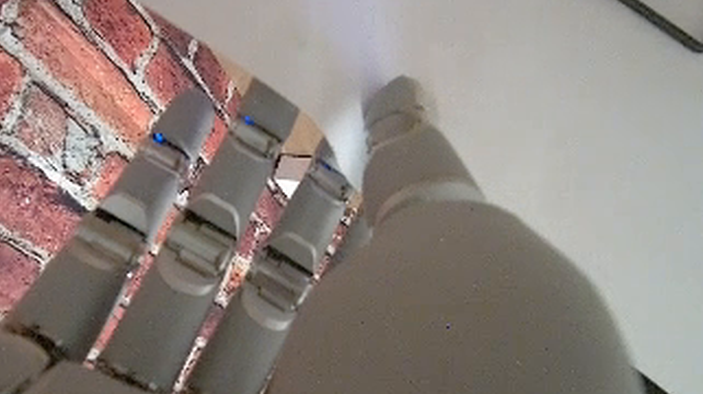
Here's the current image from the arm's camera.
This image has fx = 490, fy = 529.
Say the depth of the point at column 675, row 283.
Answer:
19.0 cm.
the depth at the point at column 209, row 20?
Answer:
13.6 cm.
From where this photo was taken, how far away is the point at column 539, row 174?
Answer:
17.4 cm.
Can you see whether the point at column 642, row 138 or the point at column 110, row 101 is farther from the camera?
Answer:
The point at column 110, row 101.
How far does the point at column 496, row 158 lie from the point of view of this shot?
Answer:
16.7 cm.
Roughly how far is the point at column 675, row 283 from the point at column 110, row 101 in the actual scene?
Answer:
50.9 cm.
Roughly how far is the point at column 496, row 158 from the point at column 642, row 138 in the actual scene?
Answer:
7.0 cm.
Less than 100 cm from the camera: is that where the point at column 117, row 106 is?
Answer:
Yes.
